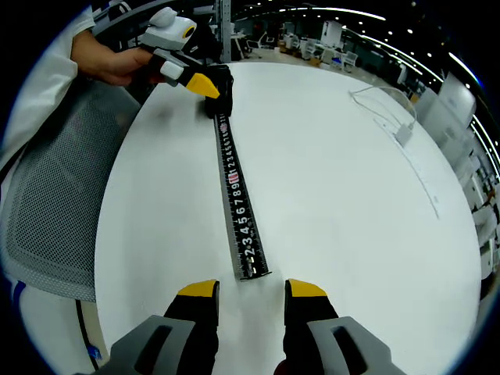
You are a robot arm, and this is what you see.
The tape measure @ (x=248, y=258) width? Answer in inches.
1
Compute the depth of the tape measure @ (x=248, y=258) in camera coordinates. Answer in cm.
13
